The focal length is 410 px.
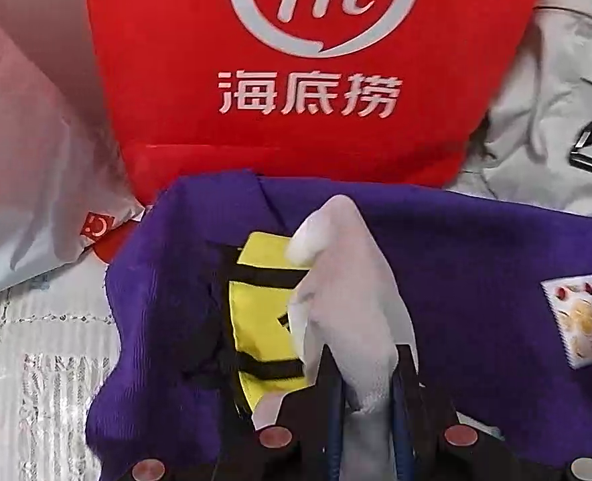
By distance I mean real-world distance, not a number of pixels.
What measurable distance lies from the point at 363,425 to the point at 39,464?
185 mm

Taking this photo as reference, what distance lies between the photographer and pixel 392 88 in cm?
20.7

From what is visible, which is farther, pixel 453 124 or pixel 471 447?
pixel 453 124

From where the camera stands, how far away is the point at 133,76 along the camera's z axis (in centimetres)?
19.1

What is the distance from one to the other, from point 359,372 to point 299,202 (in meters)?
0.16

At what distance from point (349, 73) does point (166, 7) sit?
3.88 inches

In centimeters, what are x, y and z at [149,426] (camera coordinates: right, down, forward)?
(-6.6, 7.9, 15.8)

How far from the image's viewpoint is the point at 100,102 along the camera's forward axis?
0.751ft

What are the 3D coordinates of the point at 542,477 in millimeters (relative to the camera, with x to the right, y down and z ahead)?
(46, 46, 59)

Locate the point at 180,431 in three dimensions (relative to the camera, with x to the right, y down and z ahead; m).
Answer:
(-0.056, 0.087, 0.172)

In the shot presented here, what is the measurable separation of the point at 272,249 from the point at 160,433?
108 millimetres

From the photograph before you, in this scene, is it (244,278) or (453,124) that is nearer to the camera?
(244,278)

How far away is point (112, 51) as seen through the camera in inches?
6.98

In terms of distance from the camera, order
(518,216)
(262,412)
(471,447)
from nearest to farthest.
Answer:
1. (471,447)
2. (262,412)
3. (518,216)

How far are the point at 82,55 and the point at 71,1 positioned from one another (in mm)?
51

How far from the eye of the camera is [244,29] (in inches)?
6.88

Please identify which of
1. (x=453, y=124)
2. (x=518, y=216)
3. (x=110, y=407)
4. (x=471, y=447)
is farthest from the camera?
(x=518, y=216)

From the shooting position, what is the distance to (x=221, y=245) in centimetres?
23.8

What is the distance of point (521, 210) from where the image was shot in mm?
252

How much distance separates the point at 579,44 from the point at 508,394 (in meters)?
0.24

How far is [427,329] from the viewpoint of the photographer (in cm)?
22.7

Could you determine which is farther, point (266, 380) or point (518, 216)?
point (518, 216)

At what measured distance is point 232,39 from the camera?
17.9 cm
